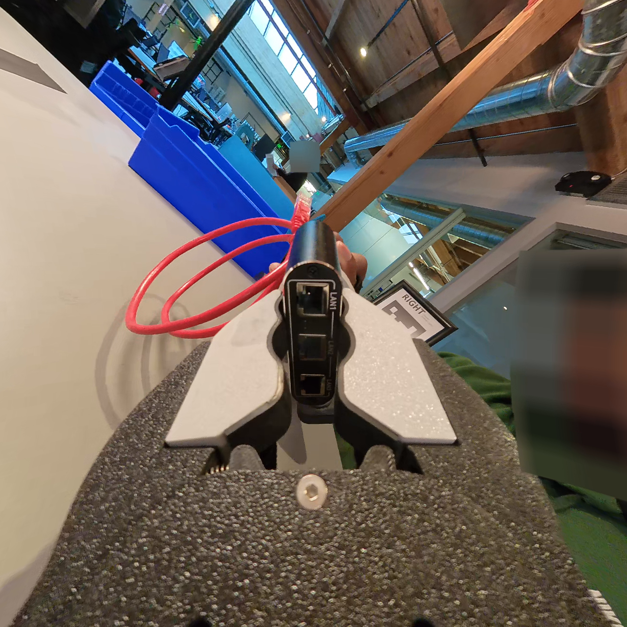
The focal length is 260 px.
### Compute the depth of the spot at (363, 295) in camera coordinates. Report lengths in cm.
329.9 cm

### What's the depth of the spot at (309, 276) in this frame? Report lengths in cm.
10.1 cm

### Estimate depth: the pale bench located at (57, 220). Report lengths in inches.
9.0 in

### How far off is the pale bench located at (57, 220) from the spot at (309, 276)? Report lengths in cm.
26.4 cm

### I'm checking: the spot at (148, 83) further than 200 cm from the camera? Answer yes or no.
yes

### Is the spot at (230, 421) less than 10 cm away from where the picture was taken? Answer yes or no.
yes

